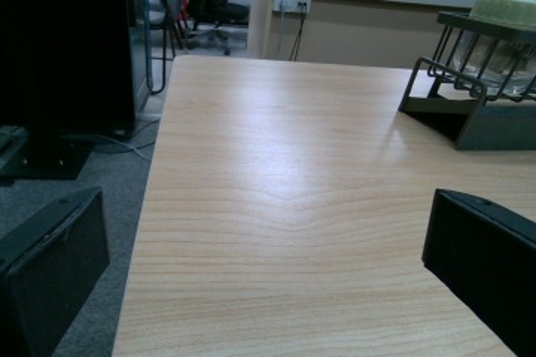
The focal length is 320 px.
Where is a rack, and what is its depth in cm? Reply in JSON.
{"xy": [495, 121], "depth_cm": 28.2}
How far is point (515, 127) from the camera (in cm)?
28.9
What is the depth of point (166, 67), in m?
2.418
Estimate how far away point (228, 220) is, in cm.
19.4
